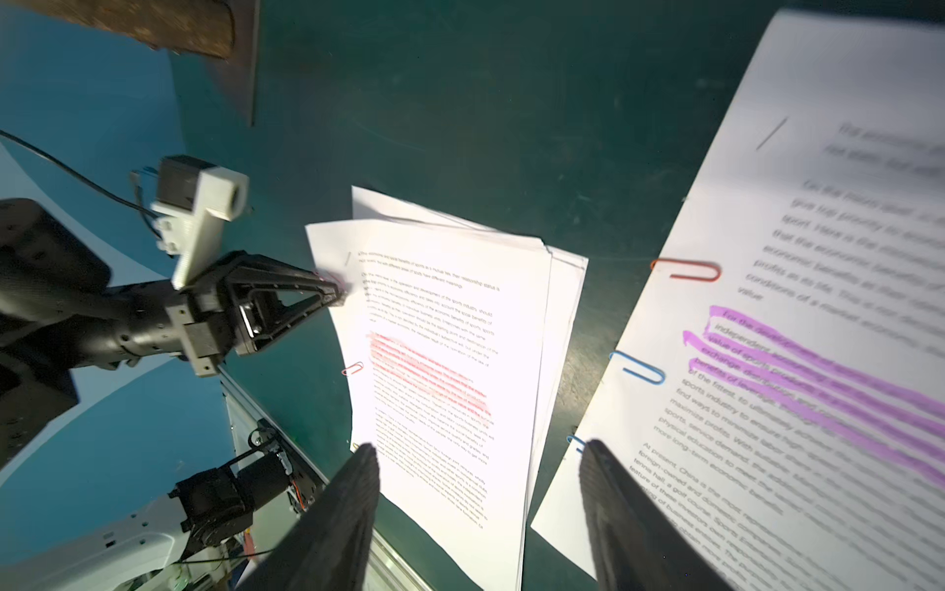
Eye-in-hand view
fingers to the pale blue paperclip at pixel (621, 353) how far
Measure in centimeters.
Roughly 11.9 cm.
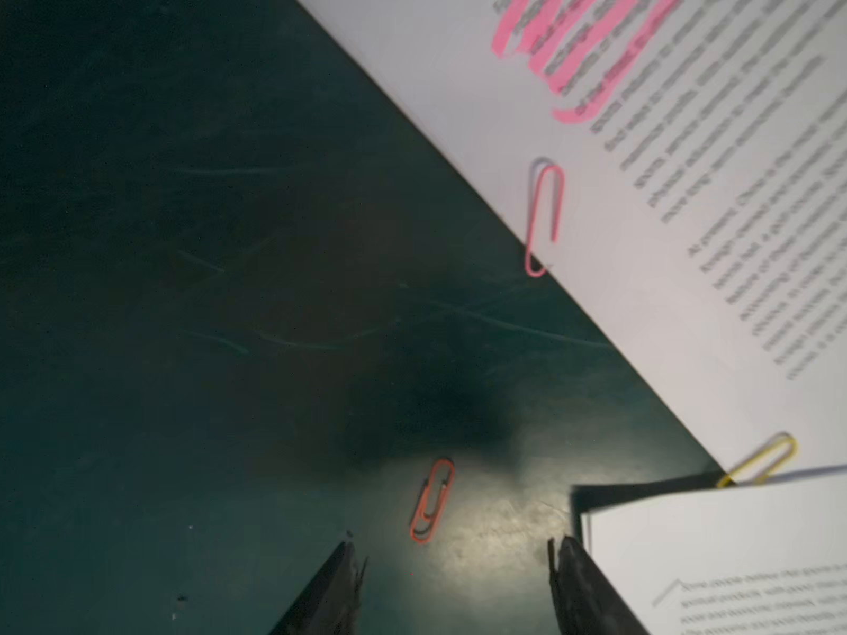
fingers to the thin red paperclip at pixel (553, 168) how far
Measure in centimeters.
Roughly 10.0 cm.
